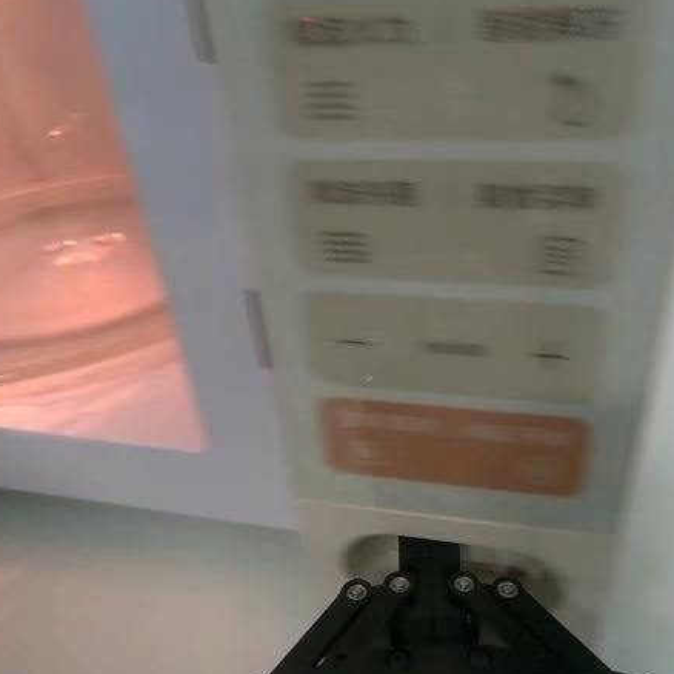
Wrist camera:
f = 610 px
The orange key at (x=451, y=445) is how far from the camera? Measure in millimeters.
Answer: 133mm
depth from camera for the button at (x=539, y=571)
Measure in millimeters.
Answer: 156mm
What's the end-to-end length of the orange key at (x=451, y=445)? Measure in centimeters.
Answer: 5.8cm
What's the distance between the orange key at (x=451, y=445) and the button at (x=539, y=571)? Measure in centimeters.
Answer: 5.1cm
